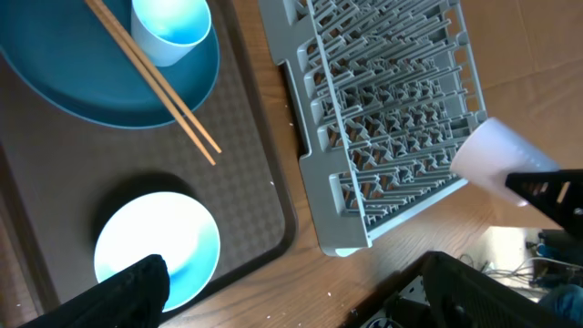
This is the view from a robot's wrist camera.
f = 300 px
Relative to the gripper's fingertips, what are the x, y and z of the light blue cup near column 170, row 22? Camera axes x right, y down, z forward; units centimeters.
(-14.3, -20.0, 24.8)
